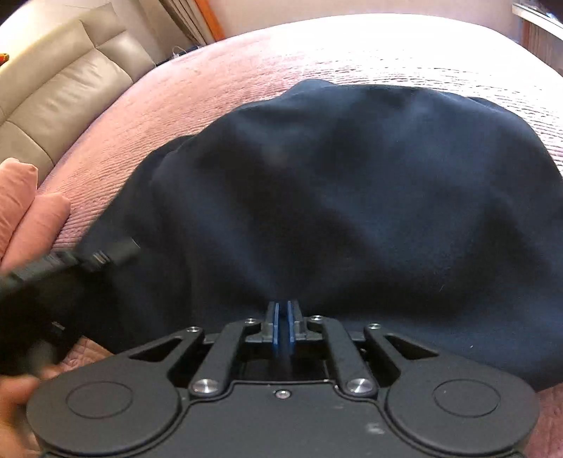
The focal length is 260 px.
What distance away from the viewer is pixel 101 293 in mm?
176

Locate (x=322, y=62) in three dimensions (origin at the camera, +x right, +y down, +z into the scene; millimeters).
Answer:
(79, -393, 462)

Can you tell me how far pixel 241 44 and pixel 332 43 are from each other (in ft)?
1.483

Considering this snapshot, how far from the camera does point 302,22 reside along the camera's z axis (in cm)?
79.9

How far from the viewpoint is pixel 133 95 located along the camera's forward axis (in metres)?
0.841

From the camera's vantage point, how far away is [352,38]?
535 mm

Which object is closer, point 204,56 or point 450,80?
point 450,80

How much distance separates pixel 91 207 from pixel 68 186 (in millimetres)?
278

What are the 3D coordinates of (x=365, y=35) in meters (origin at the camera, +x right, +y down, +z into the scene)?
(0.228, -0.599, 0.544)

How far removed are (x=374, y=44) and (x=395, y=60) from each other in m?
0.137

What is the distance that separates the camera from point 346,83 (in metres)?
0.382

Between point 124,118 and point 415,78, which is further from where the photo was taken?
point 124,118

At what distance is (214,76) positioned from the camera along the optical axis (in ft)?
1.943

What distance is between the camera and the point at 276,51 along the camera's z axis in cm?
59.3

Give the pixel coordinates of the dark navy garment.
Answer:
[352,197]

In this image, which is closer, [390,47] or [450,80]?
[450,80]

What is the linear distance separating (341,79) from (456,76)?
0.232 m

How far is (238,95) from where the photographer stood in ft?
1.507
